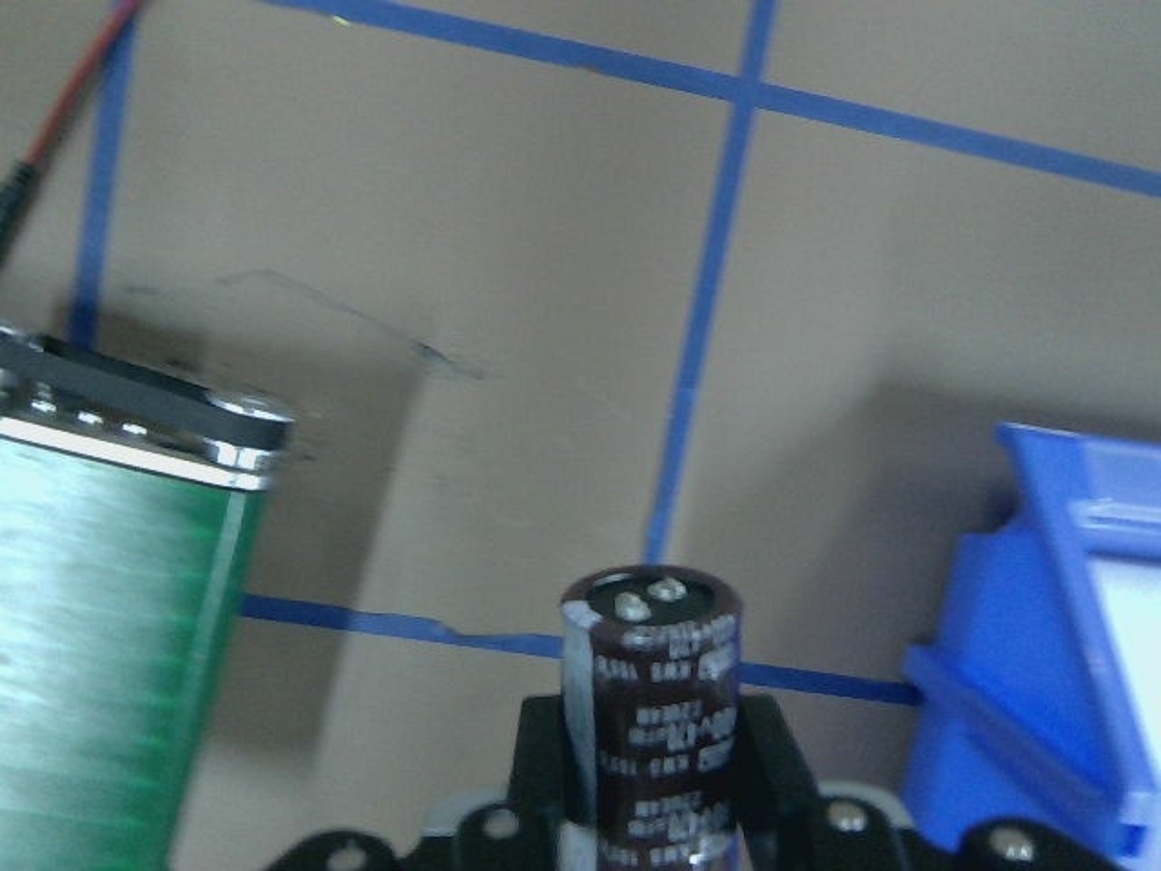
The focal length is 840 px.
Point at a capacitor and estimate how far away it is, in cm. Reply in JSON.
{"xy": [650, 630], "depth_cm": 12.4}
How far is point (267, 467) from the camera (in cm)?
27.7
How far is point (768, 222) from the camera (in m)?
0.344
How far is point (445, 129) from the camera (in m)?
0.327
